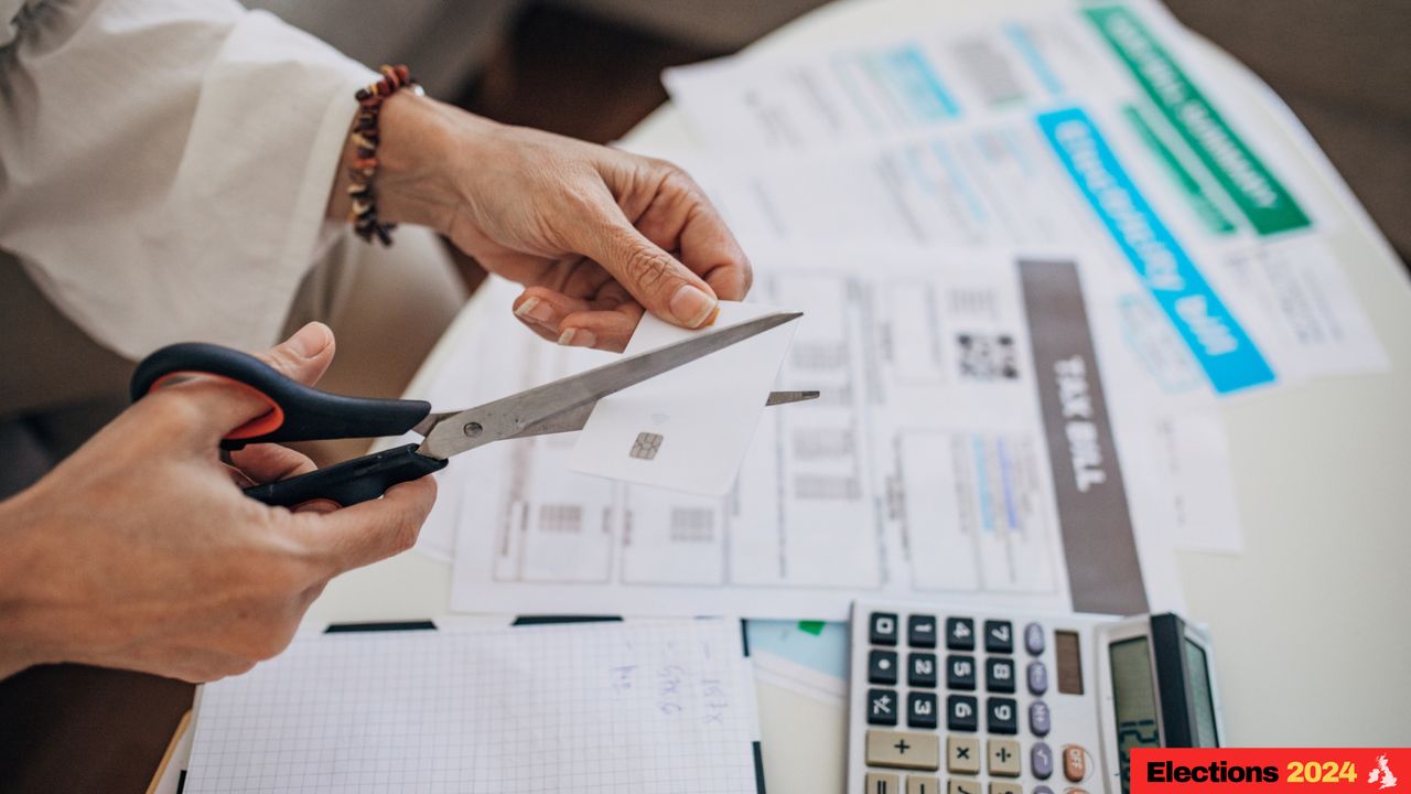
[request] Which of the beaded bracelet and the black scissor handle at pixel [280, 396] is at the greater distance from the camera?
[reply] beaded bracelet
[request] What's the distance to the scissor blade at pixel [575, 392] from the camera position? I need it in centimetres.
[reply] 37.9
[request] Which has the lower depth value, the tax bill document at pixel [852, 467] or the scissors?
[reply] scissors
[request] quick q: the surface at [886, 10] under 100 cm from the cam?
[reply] yes
